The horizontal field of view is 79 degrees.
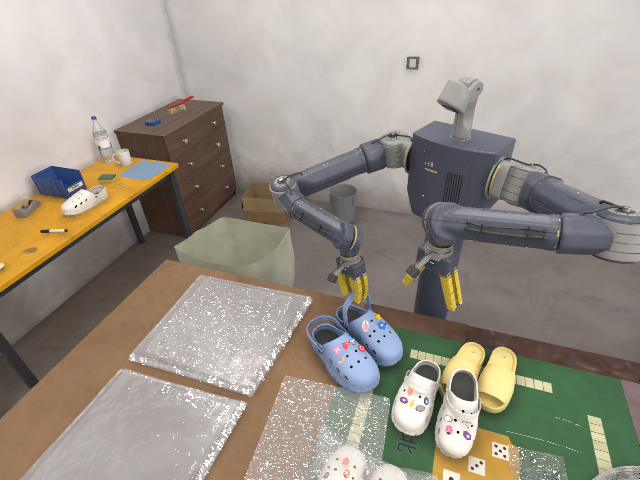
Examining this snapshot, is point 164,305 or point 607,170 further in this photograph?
point 607,170

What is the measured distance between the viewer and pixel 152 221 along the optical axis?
3.306 meters

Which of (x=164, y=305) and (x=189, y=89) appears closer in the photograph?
(x=164, y=305)

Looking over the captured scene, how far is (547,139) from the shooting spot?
274.5 cm

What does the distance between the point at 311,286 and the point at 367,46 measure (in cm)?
175.9

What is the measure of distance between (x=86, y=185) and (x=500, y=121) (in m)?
2.825

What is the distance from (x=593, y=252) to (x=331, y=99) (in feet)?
8.579

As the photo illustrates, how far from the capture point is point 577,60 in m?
2.433

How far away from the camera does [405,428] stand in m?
1.097

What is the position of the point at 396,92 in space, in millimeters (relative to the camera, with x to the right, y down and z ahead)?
(570, -1099, 2904)

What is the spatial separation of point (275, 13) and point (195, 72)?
3.027 feet

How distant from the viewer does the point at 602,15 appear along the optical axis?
2.274 m

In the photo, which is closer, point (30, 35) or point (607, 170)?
point (30, 35)

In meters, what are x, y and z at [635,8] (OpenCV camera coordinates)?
(1.789, -1.313, 2.210)

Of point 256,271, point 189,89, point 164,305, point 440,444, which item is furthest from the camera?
point 189,89

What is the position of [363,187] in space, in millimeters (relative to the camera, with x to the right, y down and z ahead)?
(386, -466, 3459)

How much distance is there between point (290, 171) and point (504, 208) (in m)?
1.864

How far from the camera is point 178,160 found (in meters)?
2.924

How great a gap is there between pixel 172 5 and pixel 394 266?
8.834 ft

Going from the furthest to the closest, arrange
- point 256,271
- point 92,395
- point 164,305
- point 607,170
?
1. point 607,170
2. point 256,271
3. point 164,305
4. point 92,395

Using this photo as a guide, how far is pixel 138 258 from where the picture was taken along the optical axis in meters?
3.076

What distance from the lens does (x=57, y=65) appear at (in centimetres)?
238.7

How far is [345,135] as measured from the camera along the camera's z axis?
323.5 cm
